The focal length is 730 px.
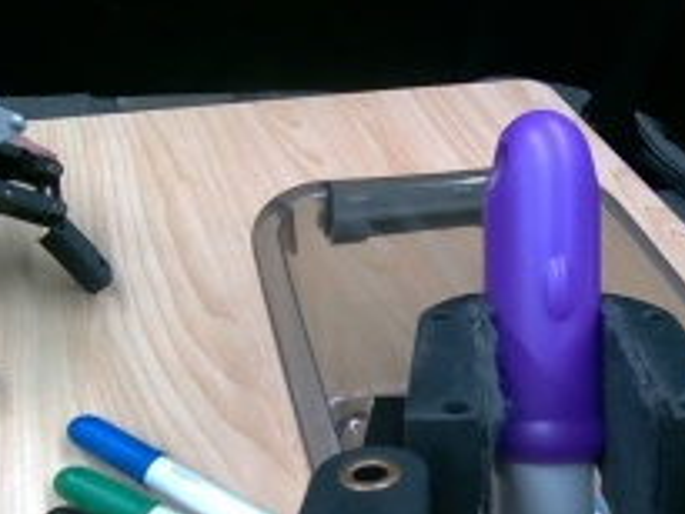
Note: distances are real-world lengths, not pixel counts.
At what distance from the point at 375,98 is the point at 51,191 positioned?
276 millimetres

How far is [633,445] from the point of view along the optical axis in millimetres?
77

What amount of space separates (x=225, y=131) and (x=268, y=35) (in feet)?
2.840

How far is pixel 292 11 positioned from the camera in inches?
53.36

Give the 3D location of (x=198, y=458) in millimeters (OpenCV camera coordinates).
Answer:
(-66, 96, 358)

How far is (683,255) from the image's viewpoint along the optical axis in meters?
0.494

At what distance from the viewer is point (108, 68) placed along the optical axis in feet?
4.355

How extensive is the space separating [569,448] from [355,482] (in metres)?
0.036

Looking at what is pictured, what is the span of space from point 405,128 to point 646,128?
4.152 feet

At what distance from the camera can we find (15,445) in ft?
1.183

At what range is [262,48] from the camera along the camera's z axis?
138.3cm

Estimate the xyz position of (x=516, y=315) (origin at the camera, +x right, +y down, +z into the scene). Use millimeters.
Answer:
(25, 8, 102)

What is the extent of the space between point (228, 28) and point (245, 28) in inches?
1.16

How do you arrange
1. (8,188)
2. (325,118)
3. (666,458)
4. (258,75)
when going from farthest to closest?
(258,75), (325,118), (8,188), (666,458)

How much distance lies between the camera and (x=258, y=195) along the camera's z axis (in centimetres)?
50.9

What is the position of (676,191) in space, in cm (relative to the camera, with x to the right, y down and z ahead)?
(79.3, -16.0, 163.0)

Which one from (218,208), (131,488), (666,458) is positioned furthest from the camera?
(218,208)

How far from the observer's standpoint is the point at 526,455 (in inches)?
3.59

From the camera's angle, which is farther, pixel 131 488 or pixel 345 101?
pixel 345 101

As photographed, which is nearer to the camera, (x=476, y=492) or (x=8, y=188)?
(x=476, y=492)

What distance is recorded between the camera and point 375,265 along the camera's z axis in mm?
339

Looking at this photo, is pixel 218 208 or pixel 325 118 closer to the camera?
pixel 218 208
